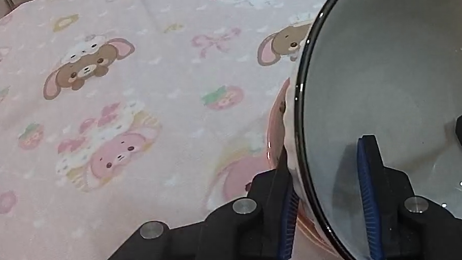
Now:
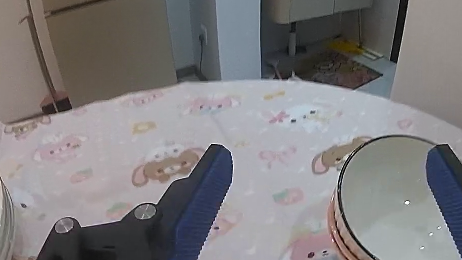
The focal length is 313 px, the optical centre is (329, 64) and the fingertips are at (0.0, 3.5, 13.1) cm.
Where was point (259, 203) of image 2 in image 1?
[185, 109]
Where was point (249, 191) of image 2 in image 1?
[174, 91]
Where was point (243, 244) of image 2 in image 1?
[162, 170]
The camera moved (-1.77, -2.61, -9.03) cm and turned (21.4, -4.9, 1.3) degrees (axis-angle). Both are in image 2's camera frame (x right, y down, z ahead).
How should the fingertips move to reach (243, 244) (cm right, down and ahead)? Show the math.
Match in image 1: (162, 170)
Lens distortion: too large to triangulate
Estimated depth: about 23.9 cm
Right of the camera: about -7.7 cm
Down from the camera: about 16.0 cm
Offset = (right, down, depth) - fingertips = (-7.7, 16.0, 23.9) - (0.0, 3.5, 13.1) = (-7.7, 12.5, 10.8) cm
Between the fingers? no
